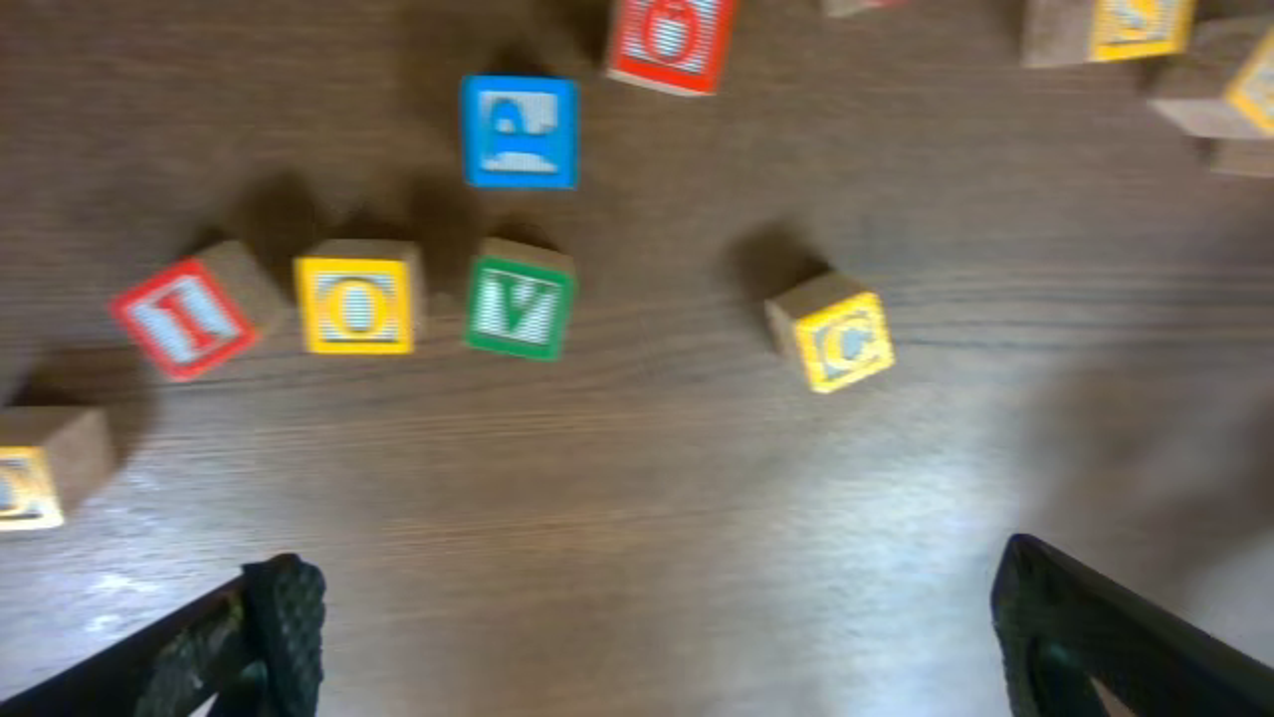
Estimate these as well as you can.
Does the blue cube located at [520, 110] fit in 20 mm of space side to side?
no

